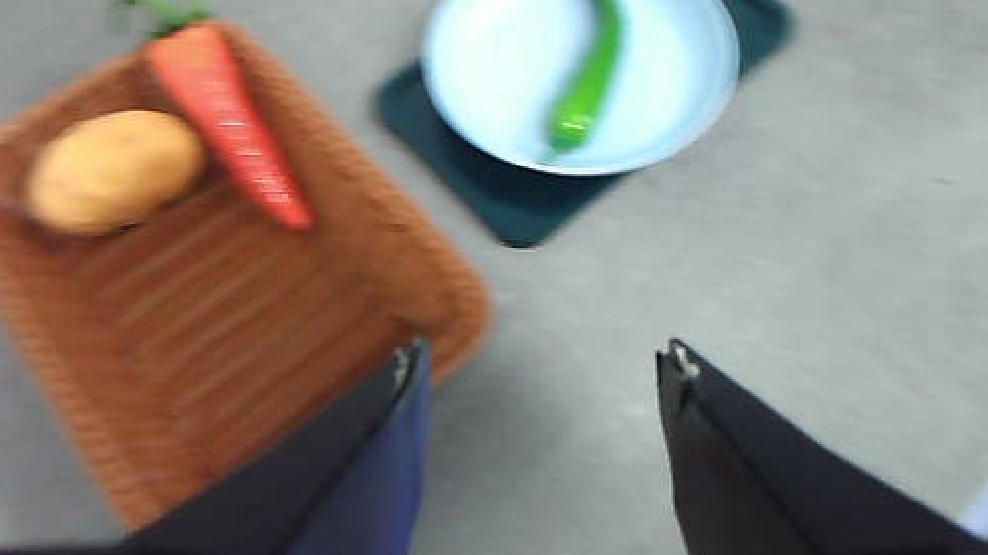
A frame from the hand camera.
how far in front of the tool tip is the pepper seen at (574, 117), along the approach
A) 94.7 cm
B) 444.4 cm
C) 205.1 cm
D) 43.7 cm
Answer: D
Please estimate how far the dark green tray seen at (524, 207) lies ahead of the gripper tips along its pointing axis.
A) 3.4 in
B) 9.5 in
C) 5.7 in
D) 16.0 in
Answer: D
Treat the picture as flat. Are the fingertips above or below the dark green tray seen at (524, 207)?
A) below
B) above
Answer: A
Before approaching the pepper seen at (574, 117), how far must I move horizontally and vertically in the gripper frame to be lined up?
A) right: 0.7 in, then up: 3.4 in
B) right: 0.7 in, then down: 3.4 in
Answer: B
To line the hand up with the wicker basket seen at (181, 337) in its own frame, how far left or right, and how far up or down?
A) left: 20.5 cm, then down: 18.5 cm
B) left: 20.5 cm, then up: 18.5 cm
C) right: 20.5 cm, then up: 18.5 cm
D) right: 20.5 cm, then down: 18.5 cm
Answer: A
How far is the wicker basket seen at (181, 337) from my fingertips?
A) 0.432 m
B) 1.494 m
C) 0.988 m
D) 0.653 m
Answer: A
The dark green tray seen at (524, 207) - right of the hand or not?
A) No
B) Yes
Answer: A
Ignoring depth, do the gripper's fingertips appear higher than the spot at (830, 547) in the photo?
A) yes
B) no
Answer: A
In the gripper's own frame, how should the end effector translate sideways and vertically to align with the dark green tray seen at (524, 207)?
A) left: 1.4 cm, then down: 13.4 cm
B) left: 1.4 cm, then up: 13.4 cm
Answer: A
